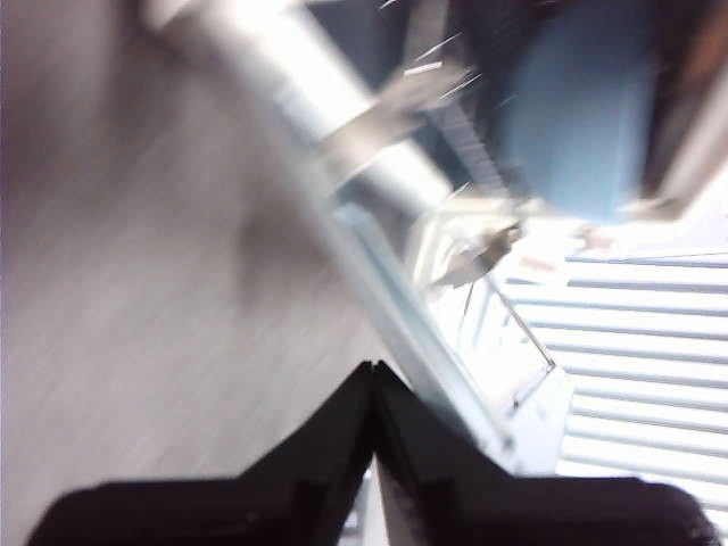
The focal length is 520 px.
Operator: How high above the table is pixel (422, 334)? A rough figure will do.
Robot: 11 cm
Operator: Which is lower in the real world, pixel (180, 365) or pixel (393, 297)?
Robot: Pixel (180, 365)
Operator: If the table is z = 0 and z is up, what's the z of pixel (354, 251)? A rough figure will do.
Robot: 9 cm
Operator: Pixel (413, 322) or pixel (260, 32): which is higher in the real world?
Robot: Pixel (413, 322)
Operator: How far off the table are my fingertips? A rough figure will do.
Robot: 11 cm
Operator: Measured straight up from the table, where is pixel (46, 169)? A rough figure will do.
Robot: 0 cm
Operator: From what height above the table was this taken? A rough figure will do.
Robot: 16 cm
